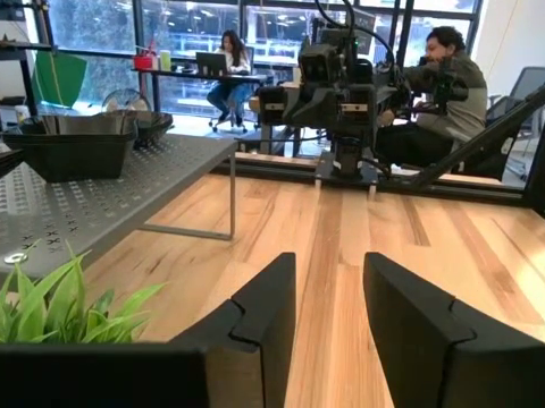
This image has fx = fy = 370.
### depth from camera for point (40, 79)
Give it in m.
4.33

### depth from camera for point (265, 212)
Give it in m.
0.60

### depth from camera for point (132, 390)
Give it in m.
0.04

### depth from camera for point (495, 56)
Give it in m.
3.62

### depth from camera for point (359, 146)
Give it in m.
0.69

